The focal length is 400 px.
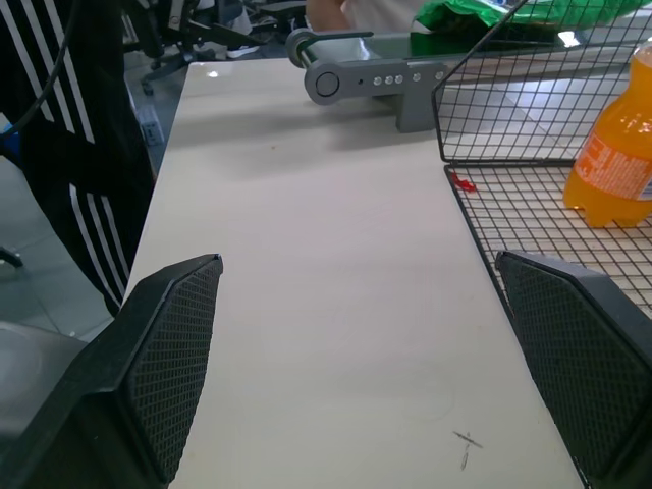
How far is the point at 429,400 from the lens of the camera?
0.653ft

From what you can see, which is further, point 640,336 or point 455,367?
point 455,367

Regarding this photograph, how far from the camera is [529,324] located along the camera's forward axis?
3.47 inches

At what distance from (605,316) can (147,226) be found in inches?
11.77

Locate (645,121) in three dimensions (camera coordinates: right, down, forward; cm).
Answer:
(20.5, -7.7, 25.1)

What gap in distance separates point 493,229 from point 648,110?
11.6 centimetres

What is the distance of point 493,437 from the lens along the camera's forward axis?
7.31 inches

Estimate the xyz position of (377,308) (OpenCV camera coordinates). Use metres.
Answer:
(0.034, 0.039, 0.242)

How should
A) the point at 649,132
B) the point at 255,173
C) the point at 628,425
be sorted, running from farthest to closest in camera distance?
the point at 255,173
the point at 649,132
the point at 628,425

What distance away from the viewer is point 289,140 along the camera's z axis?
0.398 metres

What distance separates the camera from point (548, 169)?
357 mm

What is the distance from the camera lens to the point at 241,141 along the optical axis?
398mm

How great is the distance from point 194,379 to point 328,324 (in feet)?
0.513

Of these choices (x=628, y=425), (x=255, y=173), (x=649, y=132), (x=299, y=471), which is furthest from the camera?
(x=255, y=173)

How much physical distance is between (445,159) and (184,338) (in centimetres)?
33.2

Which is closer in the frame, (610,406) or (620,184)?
(610,406)

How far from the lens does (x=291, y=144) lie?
39.1 cm

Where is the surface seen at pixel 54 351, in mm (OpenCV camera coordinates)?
(-219, 90, 328)

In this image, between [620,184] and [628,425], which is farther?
[620,184]

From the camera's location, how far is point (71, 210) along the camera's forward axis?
1.966 feet

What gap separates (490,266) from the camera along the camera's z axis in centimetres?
26.6

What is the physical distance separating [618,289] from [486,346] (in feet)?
0.536

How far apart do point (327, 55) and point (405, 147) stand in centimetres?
11.8
